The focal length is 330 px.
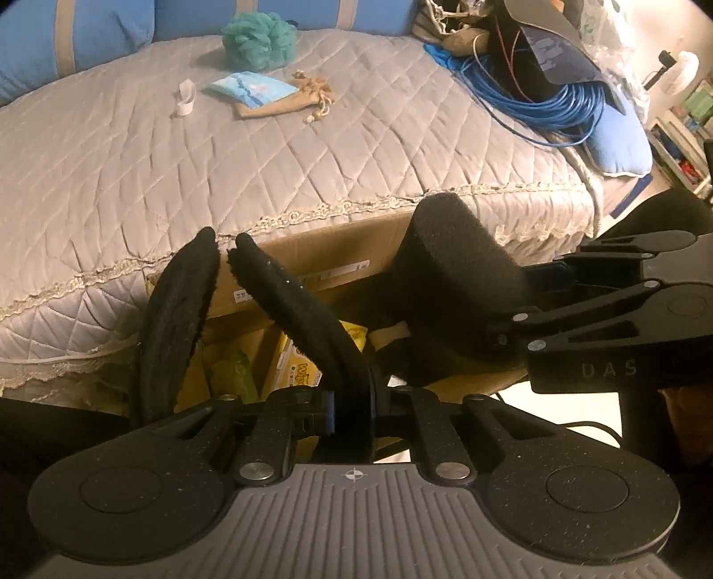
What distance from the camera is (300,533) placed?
0.143 ft

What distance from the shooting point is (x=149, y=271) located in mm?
253

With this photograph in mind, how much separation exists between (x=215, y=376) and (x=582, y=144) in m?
0.73

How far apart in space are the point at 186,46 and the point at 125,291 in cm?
53.4

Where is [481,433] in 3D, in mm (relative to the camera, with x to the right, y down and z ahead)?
(33, 35, 75)

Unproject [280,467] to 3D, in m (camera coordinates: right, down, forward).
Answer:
(-0.015, 0.035, 0.060)

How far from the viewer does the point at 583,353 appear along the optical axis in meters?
0.09

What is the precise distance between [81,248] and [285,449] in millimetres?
301

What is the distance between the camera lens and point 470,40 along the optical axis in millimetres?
540

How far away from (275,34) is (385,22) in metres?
0.36

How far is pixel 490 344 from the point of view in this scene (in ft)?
0.48

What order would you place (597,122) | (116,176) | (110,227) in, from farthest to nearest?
1. (597,122)
2. (116,176)
3. (110,227)

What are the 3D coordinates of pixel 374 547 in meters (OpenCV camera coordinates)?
(0.003, 0.039, 0.041)

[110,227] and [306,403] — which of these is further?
[110,227]

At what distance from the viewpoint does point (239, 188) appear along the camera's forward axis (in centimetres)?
29.4

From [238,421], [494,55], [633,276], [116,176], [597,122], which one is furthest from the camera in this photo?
[494,55]

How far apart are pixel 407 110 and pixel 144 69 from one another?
1.514 feet

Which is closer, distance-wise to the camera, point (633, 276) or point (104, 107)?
point (633, 276)

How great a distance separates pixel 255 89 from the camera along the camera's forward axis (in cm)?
35.6

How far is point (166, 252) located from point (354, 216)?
0.618 feet

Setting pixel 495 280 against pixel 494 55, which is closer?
pixel 495 280

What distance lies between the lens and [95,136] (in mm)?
290

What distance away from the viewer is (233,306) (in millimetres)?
270
